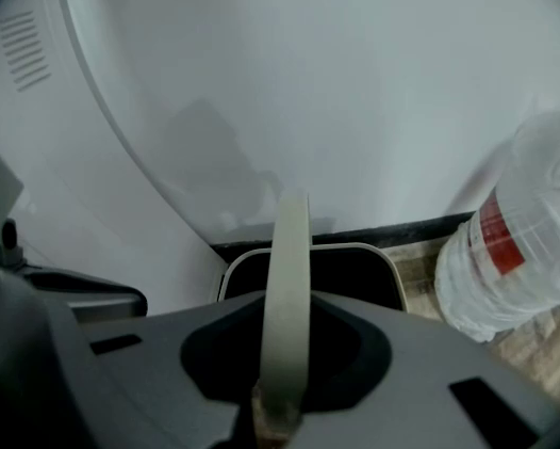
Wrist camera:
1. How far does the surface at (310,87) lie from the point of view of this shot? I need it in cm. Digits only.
13.7
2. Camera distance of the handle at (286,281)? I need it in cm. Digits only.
8.3
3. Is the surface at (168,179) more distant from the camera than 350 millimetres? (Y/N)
N
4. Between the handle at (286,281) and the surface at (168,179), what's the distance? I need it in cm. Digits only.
27.3
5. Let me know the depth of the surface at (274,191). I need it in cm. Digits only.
25.9
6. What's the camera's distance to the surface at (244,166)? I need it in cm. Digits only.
22.3
